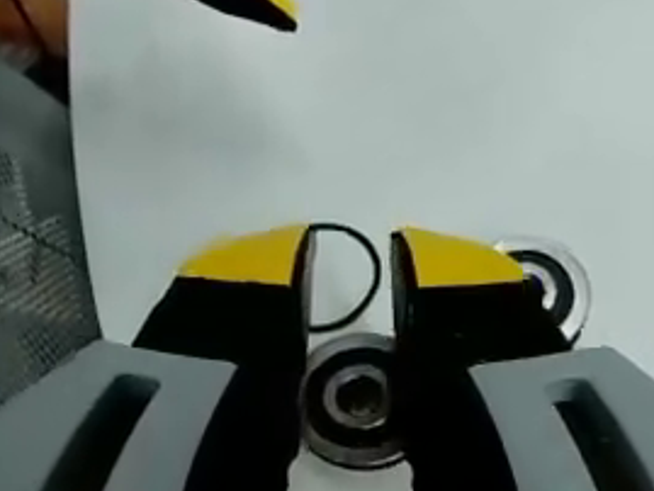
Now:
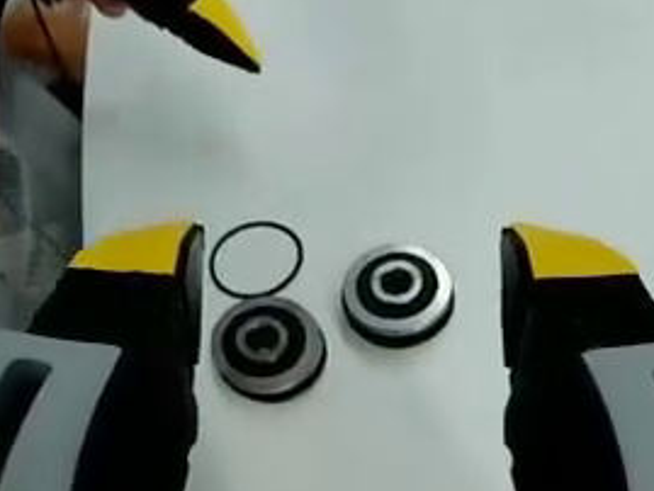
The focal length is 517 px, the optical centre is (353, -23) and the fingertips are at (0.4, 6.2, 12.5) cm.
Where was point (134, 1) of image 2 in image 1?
out of view
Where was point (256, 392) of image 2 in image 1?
[353, 463]
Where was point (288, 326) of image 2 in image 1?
[389, 375]
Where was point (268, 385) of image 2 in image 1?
[375, 455]
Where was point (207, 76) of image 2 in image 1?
[217, 40]
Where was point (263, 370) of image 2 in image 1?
[366, 437]
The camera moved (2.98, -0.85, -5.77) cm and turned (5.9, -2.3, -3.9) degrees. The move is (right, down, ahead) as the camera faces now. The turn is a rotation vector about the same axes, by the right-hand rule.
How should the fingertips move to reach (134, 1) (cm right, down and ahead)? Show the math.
In image 1: out of view, so can't triangulate
Depth: about 25.4 cm
Right of the camera: about -11.5 cm
Down from the camera: about 1.2 cm
Offset = (right, down, depth) - fingertips = (-11.5, 1.2, 25.4) - (0.4, 6.2, 12.5) = (-11.9, -5.0, 12.9) cm
Between the fingers? no
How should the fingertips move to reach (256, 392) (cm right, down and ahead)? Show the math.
In image 1: (353, 463)
Lens distortion: too large to triangulate
Depth: about 13.3 cm
Right of the camera: about -3.3 cm
Down from the camera: about 14.3 cm
Offset = (right, down, depth) - fingertips = (-3.3, 14.3, 13.3) - (0.4, 6.2, 12.5) = (-3.7, 8.1, 0.8) cm
Between the fingers? no
